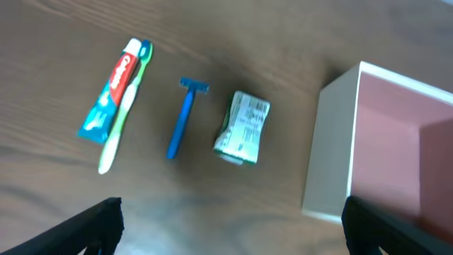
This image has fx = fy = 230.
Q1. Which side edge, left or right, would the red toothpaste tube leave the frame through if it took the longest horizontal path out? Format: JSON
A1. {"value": "right"}

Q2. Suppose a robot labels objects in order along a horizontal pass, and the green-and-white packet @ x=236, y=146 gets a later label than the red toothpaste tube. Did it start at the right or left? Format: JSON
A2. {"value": "left"}

